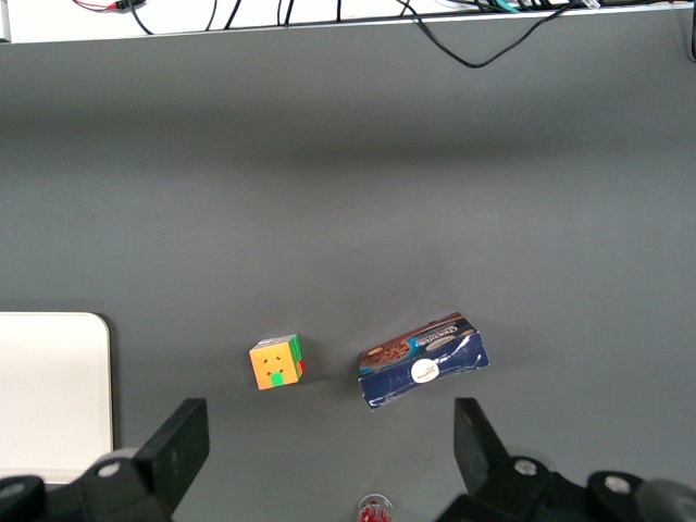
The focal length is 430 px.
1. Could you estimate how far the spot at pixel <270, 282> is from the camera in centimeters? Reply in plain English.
From where the picture was taken, the spot at pixel <270, 282> is about 63.4 cm away.
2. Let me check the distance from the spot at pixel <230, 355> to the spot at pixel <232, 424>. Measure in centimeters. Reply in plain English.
distance from the spot at pixel <230, 355> to the spot at pixel <232, 424> is roughly 10.6 cm
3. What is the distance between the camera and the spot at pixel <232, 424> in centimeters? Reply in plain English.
The distance from the camera to the spot at pixel <232, 424> is 65.1 cm.
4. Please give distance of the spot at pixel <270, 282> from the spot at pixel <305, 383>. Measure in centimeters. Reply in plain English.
distance from the spot at pixel <270, 282> to the spot at pixel <305, 383> is roughly 15.9 cm
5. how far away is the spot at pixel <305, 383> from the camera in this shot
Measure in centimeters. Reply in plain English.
The distance from the camera to the spot at pixel <305, 383> is 64.1 cm.
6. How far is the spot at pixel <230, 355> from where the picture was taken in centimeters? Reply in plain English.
The spot at pixel <230, 355> has a depth from the camera of 64.2 cm.
